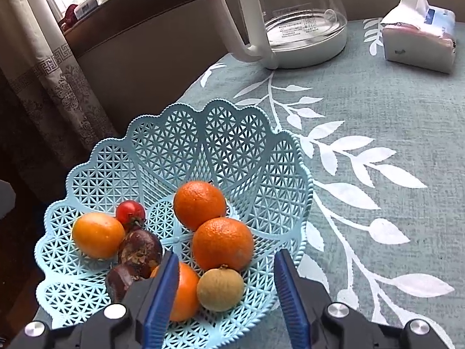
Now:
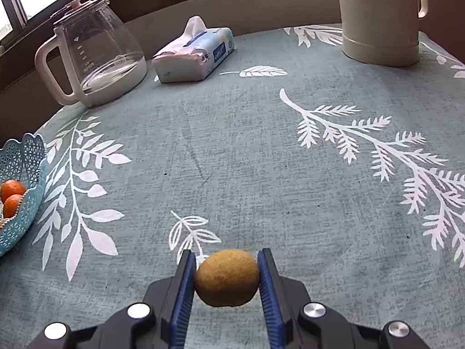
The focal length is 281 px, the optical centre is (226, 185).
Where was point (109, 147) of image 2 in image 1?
[369, 150]
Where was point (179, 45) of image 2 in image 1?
[415, 19]
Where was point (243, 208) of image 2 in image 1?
out of view
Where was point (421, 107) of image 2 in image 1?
out of view
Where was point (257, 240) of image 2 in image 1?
out of view
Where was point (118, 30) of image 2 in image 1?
out of view
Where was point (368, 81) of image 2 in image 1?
out of view
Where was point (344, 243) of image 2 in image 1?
out of view
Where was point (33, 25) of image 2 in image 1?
out of view
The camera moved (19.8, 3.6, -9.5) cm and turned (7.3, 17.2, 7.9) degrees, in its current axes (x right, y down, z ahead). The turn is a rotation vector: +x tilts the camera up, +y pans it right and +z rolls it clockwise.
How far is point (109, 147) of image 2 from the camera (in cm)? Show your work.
In image 1: (369, 150)
Lens distortion: too large to triangulate
Estimated depth: about 33.4 cm
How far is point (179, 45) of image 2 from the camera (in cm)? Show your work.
In image 1: (415, 19)
Lens distortion: too large to triangulate
Estimated depth: about 41.4 cm
